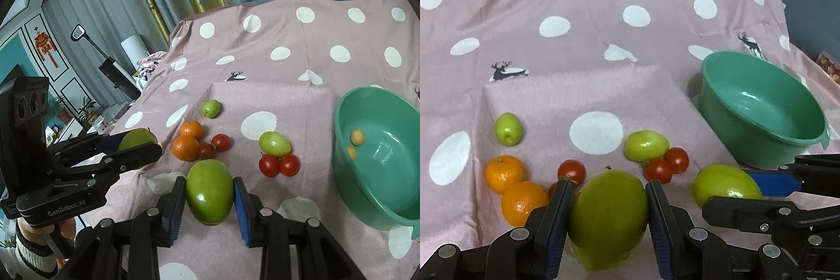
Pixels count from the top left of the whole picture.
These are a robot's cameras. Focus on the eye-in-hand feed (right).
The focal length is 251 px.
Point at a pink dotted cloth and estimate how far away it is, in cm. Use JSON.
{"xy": [571, 27], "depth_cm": 51.2}
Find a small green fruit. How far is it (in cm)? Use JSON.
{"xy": [507, 129], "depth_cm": 27.5}
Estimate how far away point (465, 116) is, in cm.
28.3
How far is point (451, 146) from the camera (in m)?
0.250
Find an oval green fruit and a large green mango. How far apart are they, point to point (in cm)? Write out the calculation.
Oval green fruit: pixel (646, 145), depth ≈ 27.0 cm
Large green mango: pixel (607, 225), depth ≈ 9.1 cm
Offset in the image plane ≈ 4.3 cm
Depth offset = 27.0 - 9.1 = 17.9 cm
Distance = √(offset in the image plane² + depth offset²) = √(4.3² + 17.9²) = 18.4 cm
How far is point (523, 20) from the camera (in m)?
0.510
